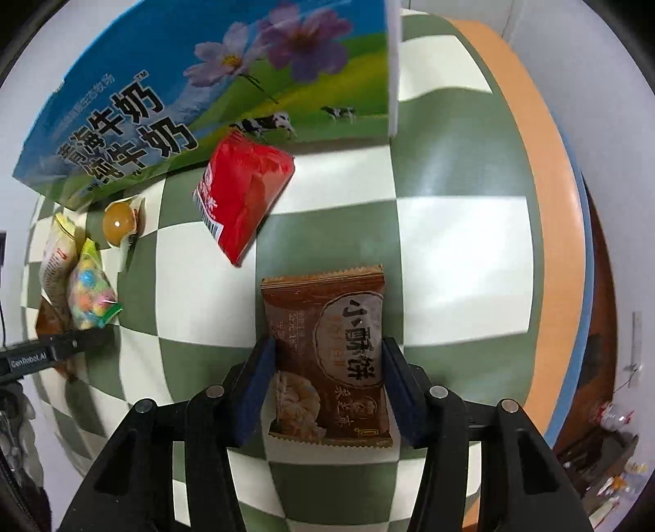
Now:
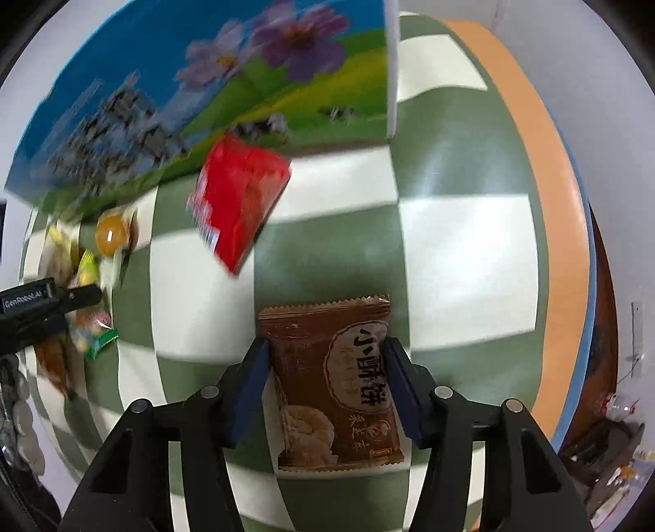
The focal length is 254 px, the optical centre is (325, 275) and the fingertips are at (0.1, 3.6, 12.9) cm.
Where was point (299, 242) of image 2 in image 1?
[300, 236]
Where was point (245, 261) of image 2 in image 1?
[247, 252]
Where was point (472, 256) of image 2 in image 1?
[468, 257]
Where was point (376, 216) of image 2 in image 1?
[375, 213]
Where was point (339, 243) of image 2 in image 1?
[338, 238]
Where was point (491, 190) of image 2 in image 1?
[489, 191]
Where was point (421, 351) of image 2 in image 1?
[414, 347]
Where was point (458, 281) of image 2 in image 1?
[453, 280]
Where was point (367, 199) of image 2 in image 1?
[366, 197]
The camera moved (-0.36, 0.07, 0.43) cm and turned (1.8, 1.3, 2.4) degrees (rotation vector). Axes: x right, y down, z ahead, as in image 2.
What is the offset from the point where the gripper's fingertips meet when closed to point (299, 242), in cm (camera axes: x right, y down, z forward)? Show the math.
Match in image 1: (300, 236)
Lens distortion: small
Corrected for the turn = (300, 236) rotated by (-1.8, -1.3, -2.4) degrees = (293, 245)
Disparity in x = 293 - 299 = -6 px, too small to triangulate
Depth ≈ 12.4 cm
Right of the camera = (x - centre x) · depth / focal length = (299 - 325) · 12.4 / 254 = -1.3 cm
Down from the camera = (y - centre y) · depth / focal length = (242 - 275) · 12.4 / 254 = -1.6 cm
Offset = (right, down, depth) - fingertips = (-1.3, -1.6, 12.4) - (0.1, 3.6, 12.9) = (-1.4, -5.2, -0.5) cm
Between the fingers? no
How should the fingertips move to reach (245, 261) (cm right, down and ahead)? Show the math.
Match in image 1: (247, 252)
Lens distortion: small
Corrected for the turn = (247, 252) rotated by (-1.8, -1.3, -2.4) degrees = (240, 263)
Disparity in x = 240 - 245 = -5 px, too small to triangulate
Depth ≈ 12.9 cm
Right of the camera = (x - centre x) · depth / focal length = (245 - 325) · 12.9 / 254 = -4.1 cm
Down from the camera = (y - centre y) · depth / focal length = (261 - 275) · 12.9 / 254 = -0.7 cm
Offset = (right, down, depth) - fingertips = (-4.1, -0.7, 12.9) - (0.1, 3.6, 12.9) = (-4.2, -4.3, 0.0) cm
Between the fingers? no
